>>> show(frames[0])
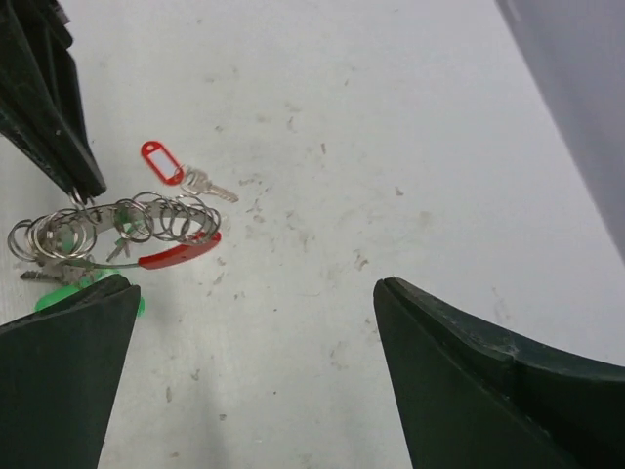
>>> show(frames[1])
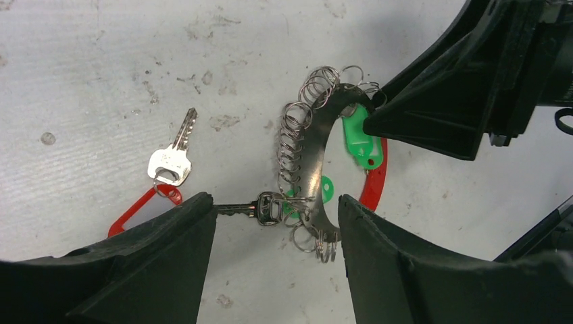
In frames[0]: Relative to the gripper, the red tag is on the left.
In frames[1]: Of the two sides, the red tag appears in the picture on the left.
